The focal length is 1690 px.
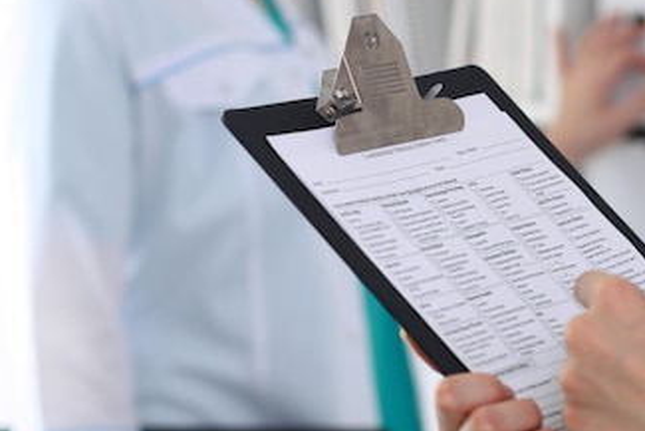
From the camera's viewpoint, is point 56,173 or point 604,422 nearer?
point 604,422

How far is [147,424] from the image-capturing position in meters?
1.68

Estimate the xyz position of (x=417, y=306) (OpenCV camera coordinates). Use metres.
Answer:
(0.05, 0.04, 0.83)

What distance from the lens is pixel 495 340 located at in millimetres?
843

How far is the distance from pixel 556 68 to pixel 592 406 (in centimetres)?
145

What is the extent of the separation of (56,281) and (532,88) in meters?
0.92

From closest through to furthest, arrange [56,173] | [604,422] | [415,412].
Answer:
[604,422], [56,173], [415,412]

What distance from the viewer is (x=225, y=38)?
5.70ft

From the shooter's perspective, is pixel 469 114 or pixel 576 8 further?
pixel 576 8

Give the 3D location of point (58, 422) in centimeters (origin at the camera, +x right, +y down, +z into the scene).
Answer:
(-24, 19, 158)

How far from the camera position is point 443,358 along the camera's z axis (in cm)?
82

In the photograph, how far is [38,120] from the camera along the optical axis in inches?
62.4

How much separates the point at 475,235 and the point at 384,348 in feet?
3.40

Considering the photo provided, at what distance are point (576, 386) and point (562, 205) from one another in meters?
0.13

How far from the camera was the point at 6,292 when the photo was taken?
5.46 ft

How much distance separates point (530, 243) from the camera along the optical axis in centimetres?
87

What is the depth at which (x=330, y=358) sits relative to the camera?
5.72ft

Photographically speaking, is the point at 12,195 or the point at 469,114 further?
the point at 12,195

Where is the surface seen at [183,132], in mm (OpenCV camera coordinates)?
(-136, -81, 1657)

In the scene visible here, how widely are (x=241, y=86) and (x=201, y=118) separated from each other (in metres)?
0.06

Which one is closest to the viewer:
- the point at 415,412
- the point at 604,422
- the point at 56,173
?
the point at 604,422

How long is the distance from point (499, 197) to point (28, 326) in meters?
0.81

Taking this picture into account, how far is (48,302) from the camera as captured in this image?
5.22ft
